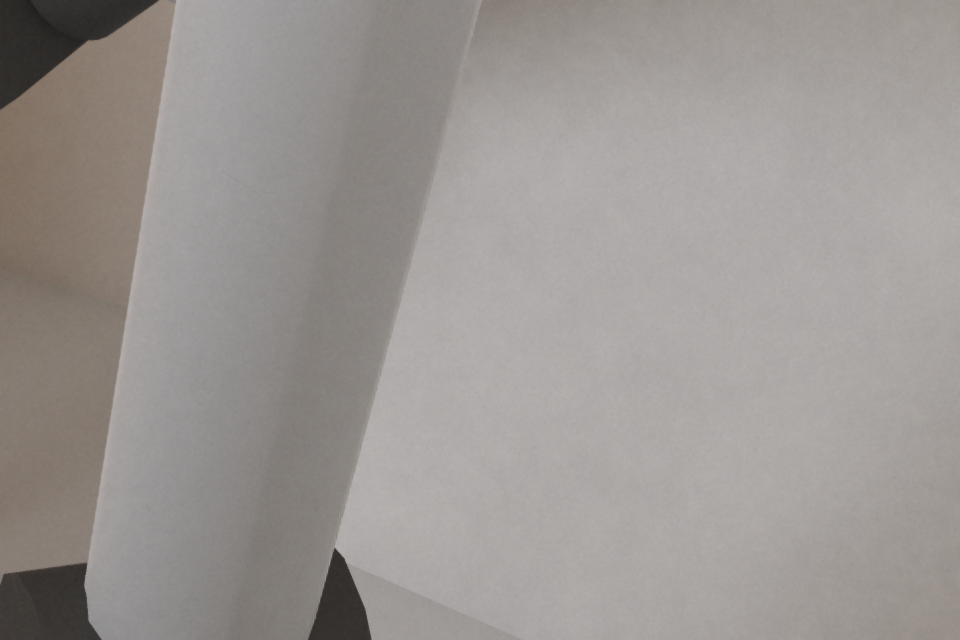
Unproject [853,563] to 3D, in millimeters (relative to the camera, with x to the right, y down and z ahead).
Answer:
(126, 82, 665)

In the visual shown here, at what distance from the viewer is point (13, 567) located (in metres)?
2.850

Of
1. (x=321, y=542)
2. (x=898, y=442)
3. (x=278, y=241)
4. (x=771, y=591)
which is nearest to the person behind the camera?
(x=278, y=241)

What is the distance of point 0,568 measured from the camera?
284.5 centimetres

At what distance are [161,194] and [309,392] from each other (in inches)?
1.99

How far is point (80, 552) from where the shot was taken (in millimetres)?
2911

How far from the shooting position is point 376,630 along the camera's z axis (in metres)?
0.768

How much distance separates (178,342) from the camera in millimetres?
395

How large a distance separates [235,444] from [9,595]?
11.2cm

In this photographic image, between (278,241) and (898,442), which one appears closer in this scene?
(278,241)

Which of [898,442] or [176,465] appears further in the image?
[898,442]

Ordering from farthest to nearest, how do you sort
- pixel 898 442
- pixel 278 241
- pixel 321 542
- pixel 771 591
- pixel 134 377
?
pixel 771 591, pixel 898 442, pixel 321 542, pixel 134 377, pixel 278 241

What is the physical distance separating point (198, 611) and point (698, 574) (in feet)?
1.003

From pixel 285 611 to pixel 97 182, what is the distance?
3603mm

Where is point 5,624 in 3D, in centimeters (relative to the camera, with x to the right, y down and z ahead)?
(-11.9, 7.6, 49.3)

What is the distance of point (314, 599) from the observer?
457 mm

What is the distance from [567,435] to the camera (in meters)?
0.733

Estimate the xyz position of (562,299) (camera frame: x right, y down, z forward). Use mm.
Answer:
(30, -7, 721)

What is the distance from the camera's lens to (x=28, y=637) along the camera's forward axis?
470mm

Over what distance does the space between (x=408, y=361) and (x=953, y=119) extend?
254 millimetres

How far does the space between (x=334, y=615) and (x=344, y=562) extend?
1.7cm

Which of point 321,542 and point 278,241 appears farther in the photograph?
point 321,542

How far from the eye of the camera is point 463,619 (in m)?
0.782
